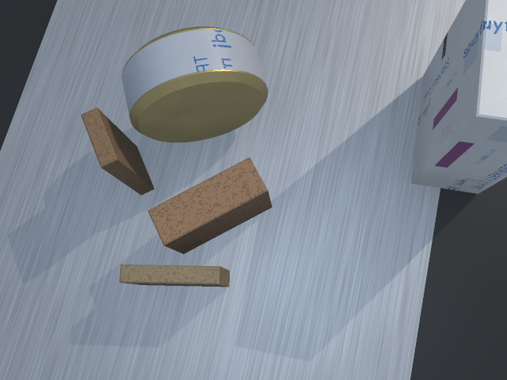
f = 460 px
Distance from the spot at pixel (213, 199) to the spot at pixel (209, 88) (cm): 6.2
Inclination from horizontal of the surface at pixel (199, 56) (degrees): 14
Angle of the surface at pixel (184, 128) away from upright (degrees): 0
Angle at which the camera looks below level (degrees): 75
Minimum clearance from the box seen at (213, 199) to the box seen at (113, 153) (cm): 2.7
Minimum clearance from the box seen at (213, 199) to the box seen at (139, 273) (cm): 1.0
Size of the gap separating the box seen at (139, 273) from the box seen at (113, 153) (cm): 5.0
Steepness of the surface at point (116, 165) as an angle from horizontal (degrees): 90
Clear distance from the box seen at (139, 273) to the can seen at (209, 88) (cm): 8.0
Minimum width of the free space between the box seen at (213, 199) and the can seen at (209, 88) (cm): 3.5
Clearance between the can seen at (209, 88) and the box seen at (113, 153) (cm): 1.0
